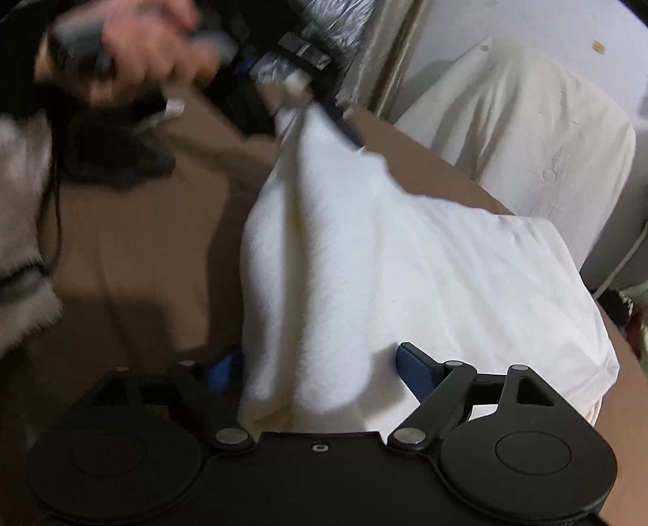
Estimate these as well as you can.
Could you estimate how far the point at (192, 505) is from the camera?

About 1.4 inches from the camera.

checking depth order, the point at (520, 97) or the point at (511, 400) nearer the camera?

The point at (511, 400), I think.

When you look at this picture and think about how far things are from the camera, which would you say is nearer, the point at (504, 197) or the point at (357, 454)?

The point at (357, 454).

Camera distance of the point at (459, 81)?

That's 32.3 inches.

